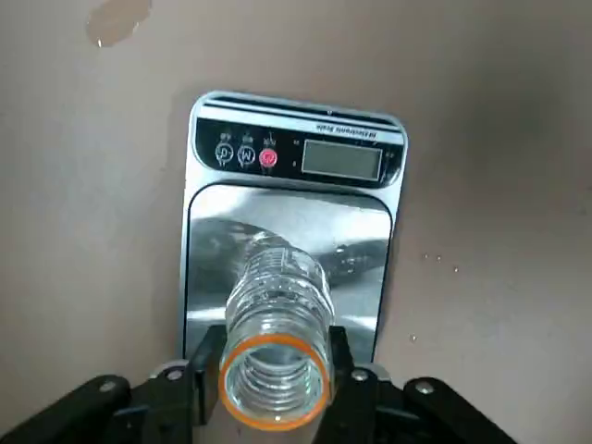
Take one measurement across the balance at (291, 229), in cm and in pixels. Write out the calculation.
Physical size ≈ 14.8 cm
Edges: (183, 222), (393, 237)
Size in the image = √((393 - 183)² + (237 - 222)²) = 211 px
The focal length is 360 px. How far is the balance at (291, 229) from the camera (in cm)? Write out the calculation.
Depth = focal length × physical size / size in the image = 360 × 14.8 / 211 = 25.3 cm
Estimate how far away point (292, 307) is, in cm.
15.6
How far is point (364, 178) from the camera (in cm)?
25.0
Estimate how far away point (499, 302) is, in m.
0.305
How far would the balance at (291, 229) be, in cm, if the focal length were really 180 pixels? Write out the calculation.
Depth = focal length × physical size / size in the image = 180 × 14.8 / 211 = 12.6 cm
